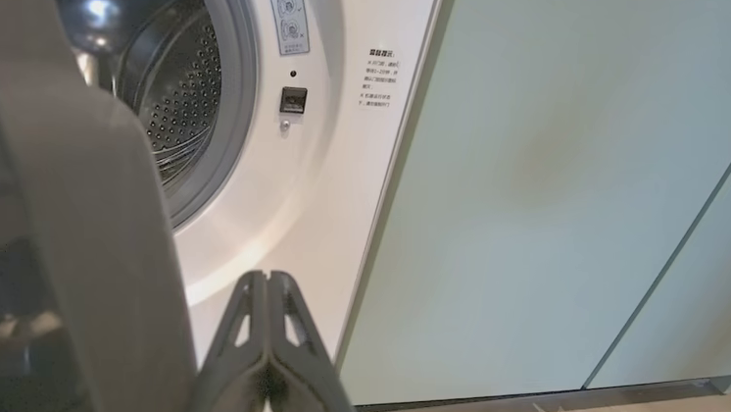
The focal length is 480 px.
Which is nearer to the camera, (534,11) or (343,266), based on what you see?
(534,11)

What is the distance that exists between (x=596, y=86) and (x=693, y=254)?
1.076ft

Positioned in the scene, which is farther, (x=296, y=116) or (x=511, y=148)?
(x=511, y=148)

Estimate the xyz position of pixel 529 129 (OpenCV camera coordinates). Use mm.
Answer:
(149, -70, 484)

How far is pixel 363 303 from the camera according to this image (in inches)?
21.05

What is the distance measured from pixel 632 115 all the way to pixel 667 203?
0.149 metres

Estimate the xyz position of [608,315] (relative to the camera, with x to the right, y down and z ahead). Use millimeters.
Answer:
(314, 145, 693)

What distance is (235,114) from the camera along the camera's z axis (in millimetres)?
393

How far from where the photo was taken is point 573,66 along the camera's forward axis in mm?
463

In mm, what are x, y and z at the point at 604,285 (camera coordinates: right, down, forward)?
(290, 100, 653)

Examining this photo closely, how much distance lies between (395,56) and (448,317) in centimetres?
32.5

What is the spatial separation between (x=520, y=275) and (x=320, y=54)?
1.166 feet

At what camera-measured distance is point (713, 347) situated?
2.729 feet

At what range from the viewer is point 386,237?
1.627ft

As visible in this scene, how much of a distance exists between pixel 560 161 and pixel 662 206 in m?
0.173

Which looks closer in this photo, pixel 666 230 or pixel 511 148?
pixel 511 148

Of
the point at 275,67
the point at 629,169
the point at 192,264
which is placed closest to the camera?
the point at 275,67

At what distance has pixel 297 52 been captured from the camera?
15.11 inches

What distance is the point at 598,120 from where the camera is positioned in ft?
1.662

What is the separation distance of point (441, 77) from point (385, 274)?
20.9cm

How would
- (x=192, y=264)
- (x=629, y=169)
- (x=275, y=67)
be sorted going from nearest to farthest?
(x=275, y=67) → (x=192, y=264) → (x=629, y=169)

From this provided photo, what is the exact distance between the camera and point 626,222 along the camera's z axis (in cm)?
60.1

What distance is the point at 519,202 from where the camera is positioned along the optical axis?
20.86 inches
